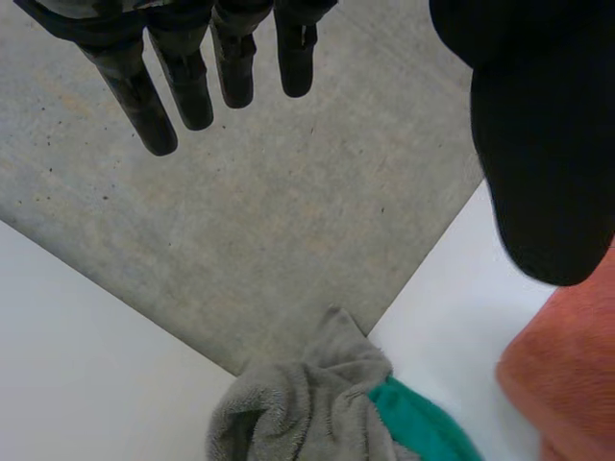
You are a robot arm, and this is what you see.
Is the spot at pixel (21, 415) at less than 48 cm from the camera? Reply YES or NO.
YES.

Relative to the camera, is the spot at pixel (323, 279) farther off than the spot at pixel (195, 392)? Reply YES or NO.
YES.

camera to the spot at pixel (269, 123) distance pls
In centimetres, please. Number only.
57.6

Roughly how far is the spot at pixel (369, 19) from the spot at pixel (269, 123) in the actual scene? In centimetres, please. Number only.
21.3

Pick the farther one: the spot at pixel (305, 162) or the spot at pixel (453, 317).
spot at pixel (305, 162)

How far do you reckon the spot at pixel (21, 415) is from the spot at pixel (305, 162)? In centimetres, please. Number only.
44.9

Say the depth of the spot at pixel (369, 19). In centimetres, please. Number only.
55.8

